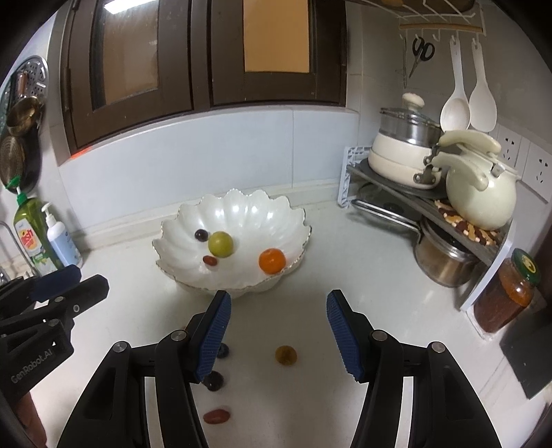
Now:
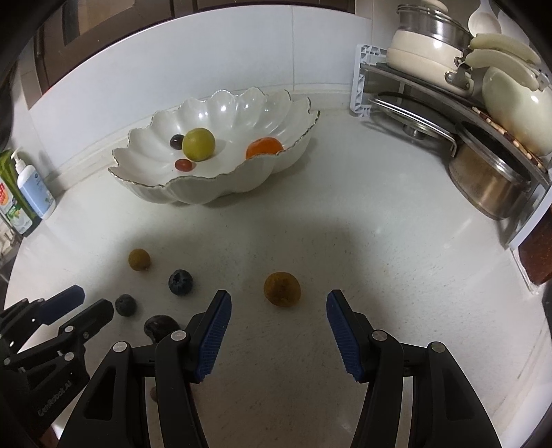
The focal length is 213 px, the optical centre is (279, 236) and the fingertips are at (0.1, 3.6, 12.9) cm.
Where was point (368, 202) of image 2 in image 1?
[351, 282]
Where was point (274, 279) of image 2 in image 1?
[281, 349]
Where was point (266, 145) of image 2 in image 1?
[274, 256]
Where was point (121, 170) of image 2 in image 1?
[163, 262]
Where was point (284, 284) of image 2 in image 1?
[287, 352]
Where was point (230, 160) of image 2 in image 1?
[245, 260]
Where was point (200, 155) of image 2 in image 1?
[223, 254]
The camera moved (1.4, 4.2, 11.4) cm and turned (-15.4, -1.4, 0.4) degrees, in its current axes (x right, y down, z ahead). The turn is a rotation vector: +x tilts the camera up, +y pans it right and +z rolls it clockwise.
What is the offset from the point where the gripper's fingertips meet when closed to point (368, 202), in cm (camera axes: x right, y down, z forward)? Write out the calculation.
Same point in image 1: (351, 282)
Lens distortion: too large to triangulate
Estimated depth: about 22.6 cm
Right of the camera: about 10.2 cm
Down from the camera: about -3.9 cm
Offset = (right, down, depth) - fingertips = (10.2, -3.9, 22.6) - (0.1, 3.6, 12.9) = (10.1, -7.5, 9.7) cm
Between the fingers? no
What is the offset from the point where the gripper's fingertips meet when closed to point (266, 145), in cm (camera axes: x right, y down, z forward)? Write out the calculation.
Same point in image 1: (274, 256)
Lens distortion: too large to triangulate
Estimated depth: about 22.0 cm
Right of the camera: about -1.4 cm
Down from the camera: about -10.1 cm
Offset = (right, down, depth) - fingertips = (-1.4, -10.1, 22.0) - (0.1, 3.6, 12.9) = (-1.5, -13.7, 9.1) cm
Between the fingers? no
